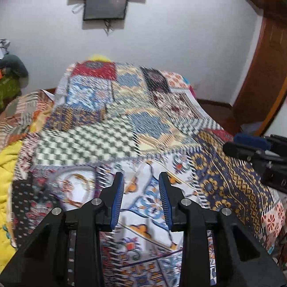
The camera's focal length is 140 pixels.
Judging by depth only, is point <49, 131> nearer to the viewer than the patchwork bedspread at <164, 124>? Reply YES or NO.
YES
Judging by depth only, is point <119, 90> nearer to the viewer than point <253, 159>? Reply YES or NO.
NO
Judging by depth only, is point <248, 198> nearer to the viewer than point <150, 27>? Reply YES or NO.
YES
